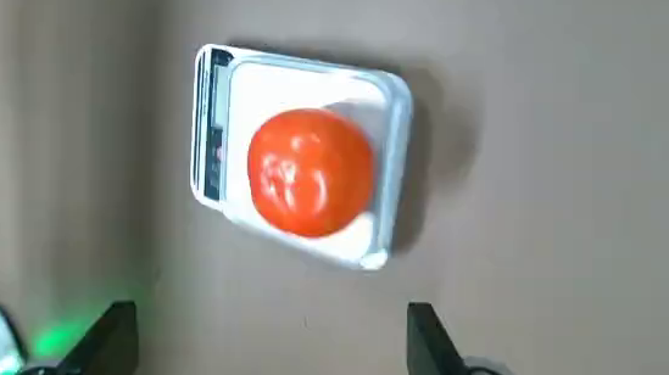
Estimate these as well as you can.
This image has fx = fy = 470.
Operator: In which direction and by how much should the end effector translate sideways to align with the tomato, in millimetres?
Robot: Compared with the fingertips, the tomato sits off to the side by 15 mm to the right.
Operator: Tool tip moves 300 mm along its heading. Still short of the tomato afterwards? Yes or no?
Robot: No
